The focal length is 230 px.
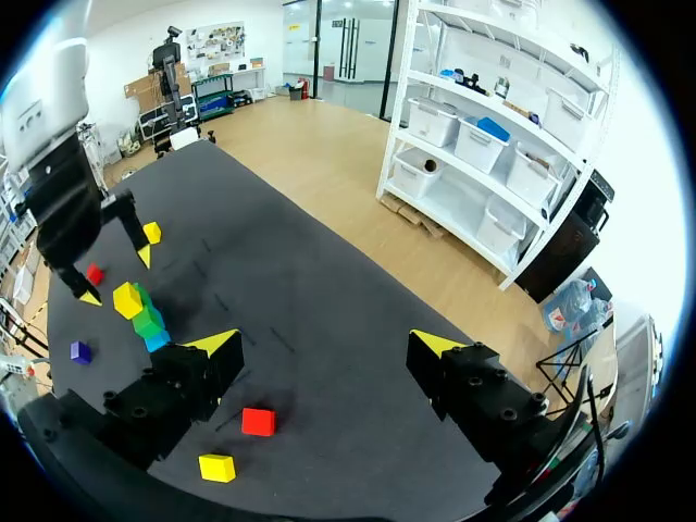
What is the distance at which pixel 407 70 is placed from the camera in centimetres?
92.7

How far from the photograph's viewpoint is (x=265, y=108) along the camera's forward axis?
2.96 meters

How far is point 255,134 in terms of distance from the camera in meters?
2.30

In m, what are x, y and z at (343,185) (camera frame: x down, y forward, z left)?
(-0.522, 1.723, -0.076)

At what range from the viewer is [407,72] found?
93.9cm

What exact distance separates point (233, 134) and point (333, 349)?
2830mm

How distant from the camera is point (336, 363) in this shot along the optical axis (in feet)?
0.85

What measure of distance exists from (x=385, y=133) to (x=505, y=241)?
81.33 inches

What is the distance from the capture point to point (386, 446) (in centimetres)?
19.1

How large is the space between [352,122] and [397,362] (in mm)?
3044

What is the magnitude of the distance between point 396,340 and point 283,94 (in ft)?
15.09

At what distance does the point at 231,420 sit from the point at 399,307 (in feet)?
0.90

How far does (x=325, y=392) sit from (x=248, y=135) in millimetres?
2730

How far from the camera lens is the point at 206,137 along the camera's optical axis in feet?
7.19

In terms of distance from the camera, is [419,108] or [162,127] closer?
[419,108]

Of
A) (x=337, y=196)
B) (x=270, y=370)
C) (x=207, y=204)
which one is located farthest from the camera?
(x=337, y=196)

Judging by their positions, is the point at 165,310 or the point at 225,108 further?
the point at 225,108

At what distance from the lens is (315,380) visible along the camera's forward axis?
0.24 metres

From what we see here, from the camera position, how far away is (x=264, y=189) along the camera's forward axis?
1.541 ft

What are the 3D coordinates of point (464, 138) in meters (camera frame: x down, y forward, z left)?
(-0.597, 0.947, -0.686)

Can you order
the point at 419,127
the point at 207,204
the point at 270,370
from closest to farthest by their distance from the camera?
the point at 270,370, the point at 207,204, the point at 419,127

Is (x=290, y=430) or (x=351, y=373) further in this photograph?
(x=351, y=373)

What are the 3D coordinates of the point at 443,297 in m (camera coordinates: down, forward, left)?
(0.242, 1.142, -0.601)
